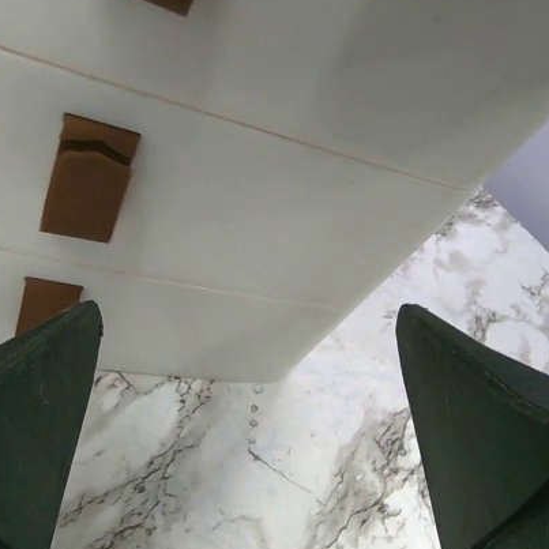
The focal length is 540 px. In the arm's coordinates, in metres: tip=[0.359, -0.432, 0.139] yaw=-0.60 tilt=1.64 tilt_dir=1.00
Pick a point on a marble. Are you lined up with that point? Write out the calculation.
Marble: at (289, 473)
Going straight down, the gripper lands at: (131, 471)
Error right in the image ≈ 0.076 m
Error up in the image ≈ 0.012 m
Image right, in the arm's axes = (cos(yaw), sin(yaw)) = (cos(-0.60), sin(-0.60)) = (0.825, -0.565)
Image up, in the arm's axes = (-sin(yaw), cos(yaw)) = (0.565, 0.825)
Move = error right × image right + error up × image up = 0.076 × (0.825, -0.565) + 0.012 × (0.565, 0.825) = (0.069, -0.033) m
Goal = tip + move = (0.359, -0.432) + (0.069, -0.033) = (0.428, -0.465) m
Distance to move = √(0.069² + (-0.033)²) = 0.076 m
Lined up (within 0.02 m)? 0.076 ≥ 0.02, so no
